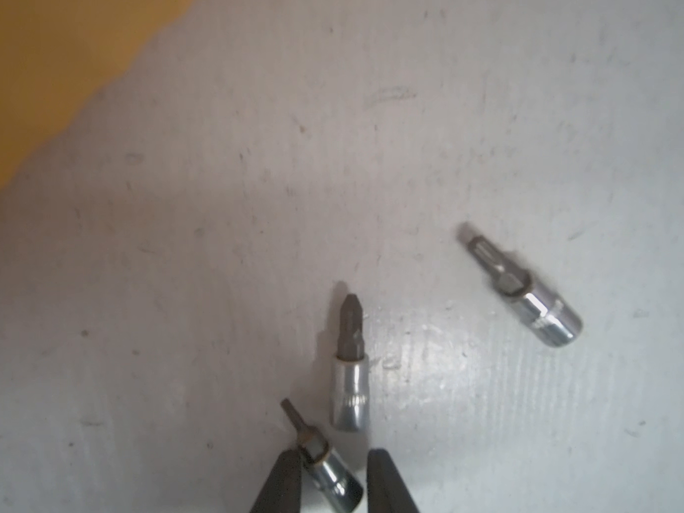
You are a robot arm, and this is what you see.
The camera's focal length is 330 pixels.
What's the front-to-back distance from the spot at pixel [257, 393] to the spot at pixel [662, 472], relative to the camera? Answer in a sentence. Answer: It's 4.1cm deeper.
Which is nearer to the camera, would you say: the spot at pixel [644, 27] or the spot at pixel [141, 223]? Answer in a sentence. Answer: Pretty sure it's the spot at pixel [141, 223].
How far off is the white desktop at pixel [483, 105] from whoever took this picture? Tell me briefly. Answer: Somewhere near 9.1cm.
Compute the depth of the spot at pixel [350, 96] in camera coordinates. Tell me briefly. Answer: 8.2cm.
